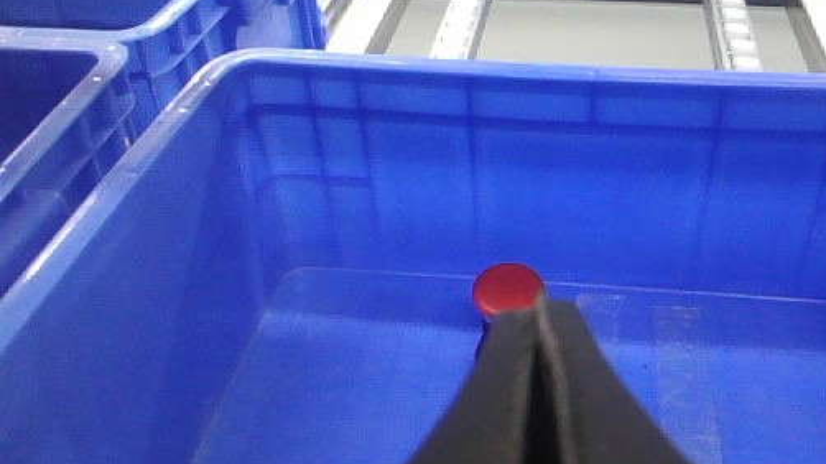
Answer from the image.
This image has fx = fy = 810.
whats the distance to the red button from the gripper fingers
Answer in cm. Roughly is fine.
about 32 centimetres
